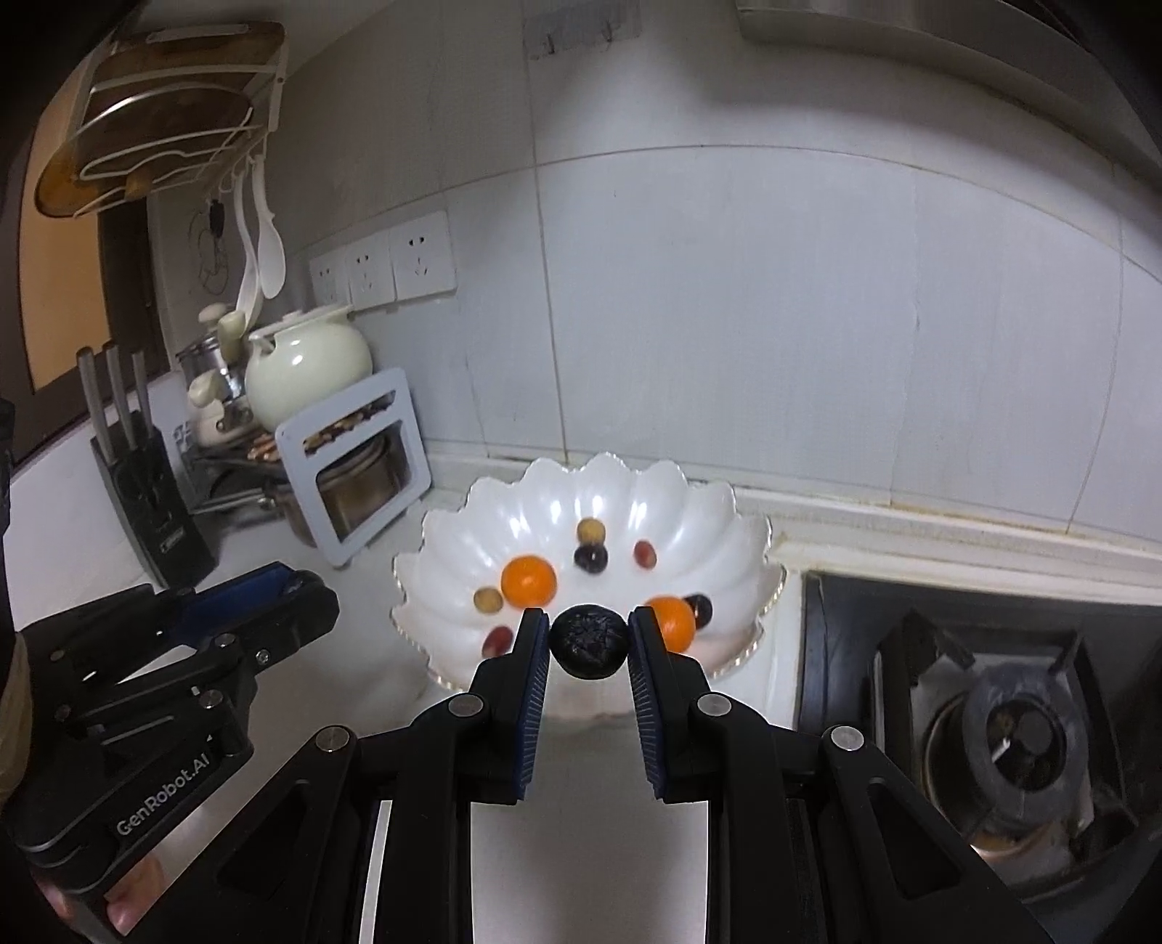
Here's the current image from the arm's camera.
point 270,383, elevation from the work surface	20.2 centimeters.
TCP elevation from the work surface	16.6 centimeters.
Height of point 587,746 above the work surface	0.0 centimeters.
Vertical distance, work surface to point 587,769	0.0 centimeters.
